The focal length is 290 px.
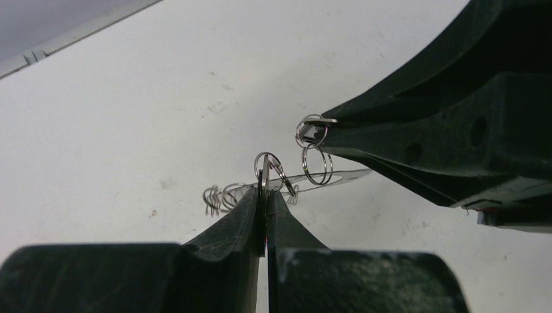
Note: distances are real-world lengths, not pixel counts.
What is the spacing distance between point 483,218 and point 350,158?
0.220 ft

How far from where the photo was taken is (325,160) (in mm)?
366

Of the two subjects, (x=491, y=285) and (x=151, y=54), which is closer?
(x=491, y=285)

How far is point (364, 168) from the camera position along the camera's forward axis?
378 millimetres

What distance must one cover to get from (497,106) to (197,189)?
335mm

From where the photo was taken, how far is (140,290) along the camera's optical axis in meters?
0.030

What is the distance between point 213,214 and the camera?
1.150ft

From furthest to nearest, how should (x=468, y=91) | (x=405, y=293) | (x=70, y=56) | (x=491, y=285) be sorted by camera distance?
(x=70, y=56) → (x=491, y=285) → (x=468, y=91) → (x=405, y=293)

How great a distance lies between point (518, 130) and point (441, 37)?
0.177ft

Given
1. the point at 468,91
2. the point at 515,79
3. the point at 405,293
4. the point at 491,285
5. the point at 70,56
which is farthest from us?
the point at 70,56

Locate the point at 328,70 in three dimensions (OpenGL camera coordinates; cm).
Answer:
(7.7, 12.6, -42.5)

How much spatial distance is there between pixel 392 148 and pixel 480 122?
0.046 meters

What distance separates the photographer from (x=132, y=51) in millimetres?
420

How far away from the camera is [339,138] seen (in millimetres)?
149

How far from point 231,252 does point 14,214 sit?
40.9cm

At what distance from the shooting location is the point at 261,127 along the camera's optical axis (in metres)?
0.391

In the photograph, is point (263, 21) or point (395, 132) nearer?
point (395, 132)

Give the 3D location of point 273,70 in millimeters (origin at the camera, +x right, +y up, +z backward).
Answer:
(-4, 125, -421)

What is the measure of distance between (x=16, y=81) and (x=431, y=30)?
0.619 meters

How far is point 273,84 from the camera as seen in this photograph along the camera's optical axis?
1.355 ft

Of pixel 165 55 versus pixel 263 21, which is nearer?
pixel 165 55

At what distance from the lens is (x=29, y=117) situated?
0.379 m

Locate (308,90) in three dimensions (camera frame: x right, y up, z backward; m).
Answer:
(0.047, 0.093, -0.413)
